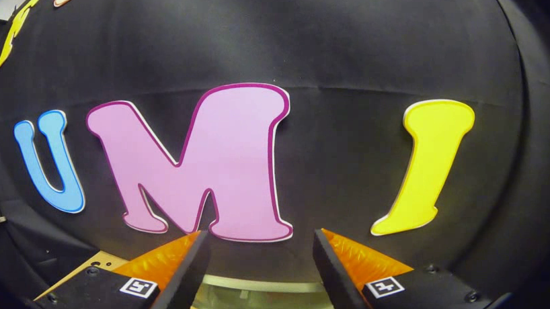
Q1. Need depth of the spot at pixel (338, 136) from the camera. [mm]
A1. 280 mm

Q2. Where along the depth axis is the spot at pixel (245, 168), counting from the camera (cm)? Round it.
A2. 30 cm

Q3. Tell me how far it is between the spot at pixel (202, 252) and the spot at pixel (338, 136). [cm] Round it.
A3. 23 cm

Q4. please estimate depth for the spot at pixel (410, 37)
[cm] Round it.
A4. 22 cm

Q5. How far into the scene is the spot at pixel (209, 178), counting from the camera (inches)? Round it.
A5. 12 in

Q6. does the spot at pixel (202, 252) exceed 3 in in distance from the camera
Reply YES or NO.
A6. YES

